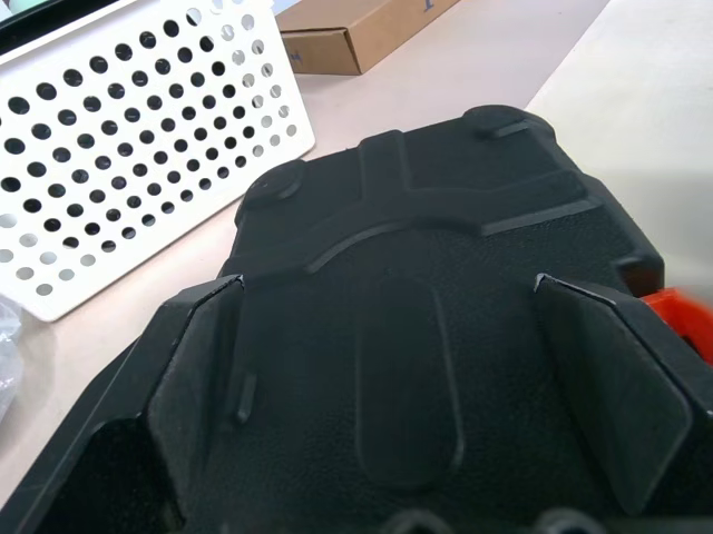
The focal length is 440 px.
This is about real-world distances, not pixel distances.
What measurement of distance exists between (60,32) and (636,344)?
27.1cm

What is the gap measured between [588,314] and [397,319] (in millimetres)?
41

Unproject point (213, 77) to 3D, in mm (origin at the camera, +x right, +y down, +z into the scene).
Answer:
(-88, -117, 264)

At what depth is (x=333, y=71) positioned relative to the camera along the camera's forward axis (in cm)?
39.9

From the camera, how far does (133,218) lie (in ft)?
0.881

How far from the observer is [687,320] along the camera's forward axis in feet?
0.349

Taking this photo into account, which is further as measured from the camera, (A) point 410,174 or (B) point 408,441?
(A) point 410,174

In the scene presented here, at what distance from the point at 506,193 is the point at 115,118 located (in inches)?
8.70

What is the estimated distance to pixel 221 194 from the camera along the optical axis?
11.63 inches

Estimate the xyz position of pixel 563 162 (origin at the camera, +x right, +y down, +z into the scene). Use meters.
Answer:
(0.062, -0.032, 0.132)

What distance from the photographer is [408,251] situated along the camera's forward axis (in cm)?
11.8

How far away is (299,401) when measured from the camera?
0.096 metres

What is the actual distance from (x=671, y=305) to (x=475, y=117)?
0.328 feet

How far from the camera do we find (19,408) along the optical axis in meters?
0.205

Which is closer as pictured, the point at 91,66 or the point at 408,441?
the point at 408,441

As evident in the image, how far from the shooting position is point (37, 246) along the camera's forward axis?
24.2 centimetres

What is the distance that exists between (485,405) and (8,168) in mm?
256

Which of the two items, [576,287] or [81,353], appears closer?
[576,287]

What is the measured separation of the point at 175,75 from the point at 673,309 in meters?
0.263

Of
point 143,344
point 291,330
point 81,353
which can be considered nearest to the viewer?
point 143,344

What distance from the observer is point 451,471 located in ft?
0.255

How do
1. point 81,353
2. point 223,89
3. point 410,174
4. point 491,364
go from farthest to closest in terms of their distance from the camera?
point 223,89 > point 81,353 > point 410,174 > point 491,364

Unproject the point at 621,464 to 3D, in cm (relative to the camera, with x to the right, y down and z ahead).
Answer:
(4.2, 3.2, 7.0)
